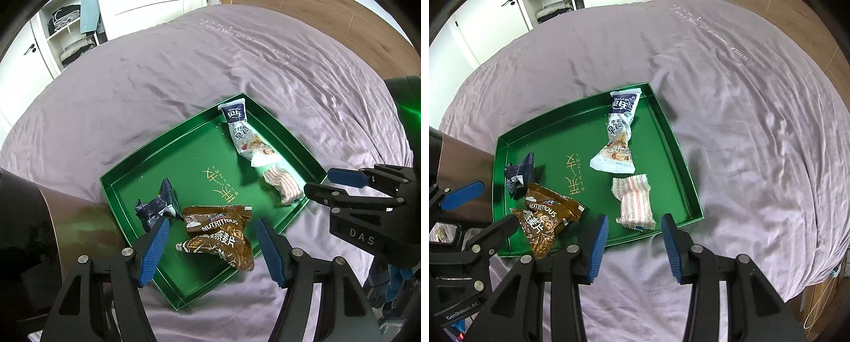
Input: the camera and the green tray at (666, 126) less than 30 cm apart? Reply YES or NO.
Output: YES
Input: the camera and the dark blue packet at (520, 173) less than 30 cm apart? Reply YES or NO.
Output: YES
Input: the camera and the purple bedsheet at (744, 132) less than 38 cm apart? Reply YES or NO.
Output: YES
Input: the camera and point (591, 122) less than 60 cm apart? Reply YES or NO.
Output: YES
Input: the camera and the pink striped packet at (635, 202) less than 14 cm apart? Reply YES or NO.
Output: NO
Input: the camera and point (616, 313) less than 8 cm apart? Reply YES or NO.
Output: NO
Input: Depth reading at point (683, 171)? Reply in plain English.
Output: Somewhere near 19.7 cm.
Input: Could you work out the distance between the dark blue packet at (520, 173) and the purple bedsheet at (744, 132)? Reply in plain English.
Output: They're about 36.1 cm apart.
